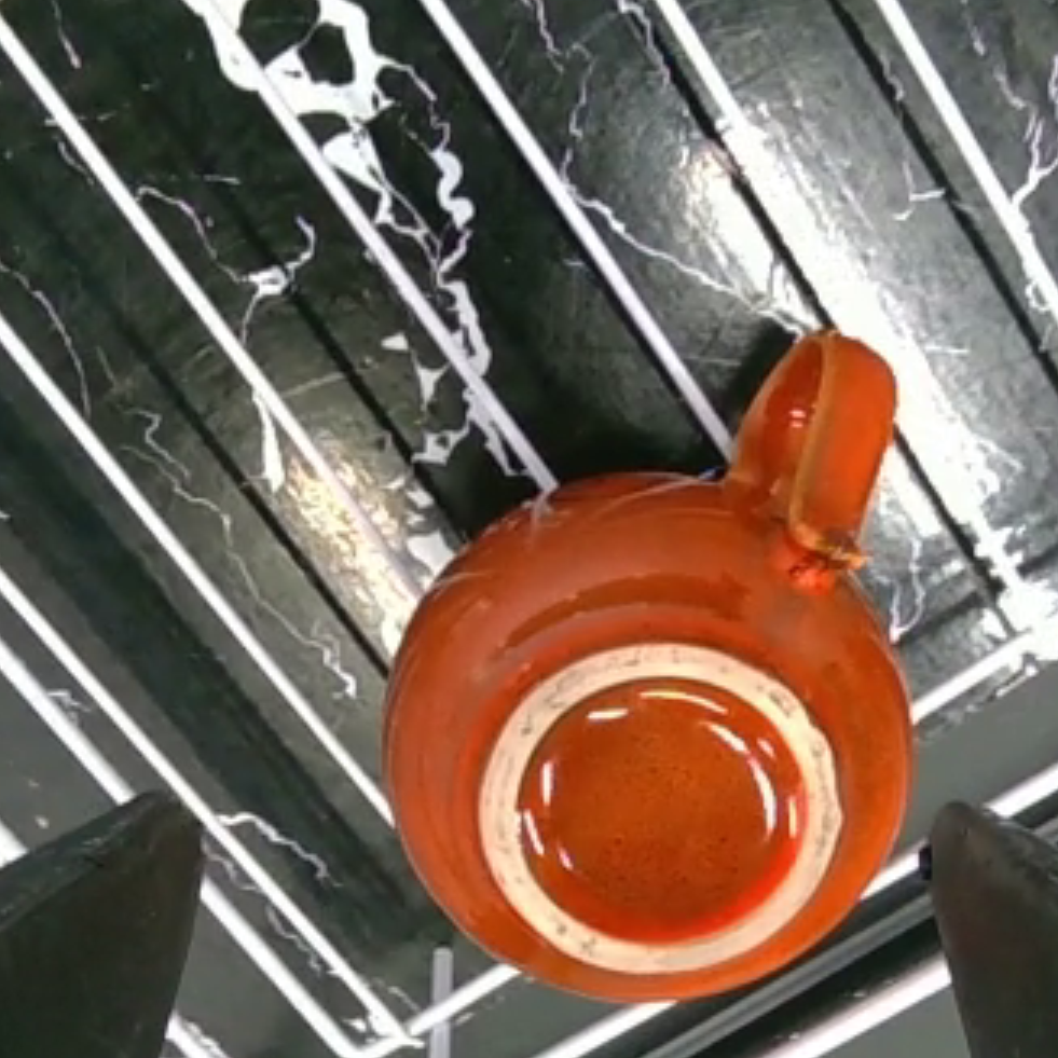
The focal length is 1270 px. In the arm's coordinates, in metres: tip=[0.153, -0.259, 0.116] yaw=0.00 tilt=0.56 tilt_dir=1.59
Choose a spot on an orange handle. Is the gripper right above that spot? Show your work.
Orange handle: pixel (816, 435)
Where the gripper would land: (574, 749)
Offset right in the image ≈ 0.034 m
Offset up in the image ≈ 0.040 m
Image right, in the arm's axes = (cos(yaw), sin(yaw)) = (cos(0.00), sin(0.00)) = (1.000, 0.000)
Image up, in the arm's axes = (-sin(yaw), cos(yaw)) = (0.000, 1.000)
Move = offset right · image right + offset up · image up = 0.034 · (1.000, 0.000) + 0.040 · (0.000, 1.000) = (0.034, 0.040) m
New position = tip + move = (0.153, -0.259) + (0.034, 0.040) = (0.187, -0.219) m
Distance to move = √(0.034² + 0.040²) = 0.052 m
Lined up (within 0.02 m)? 0.052 ≥ 0.02, so no
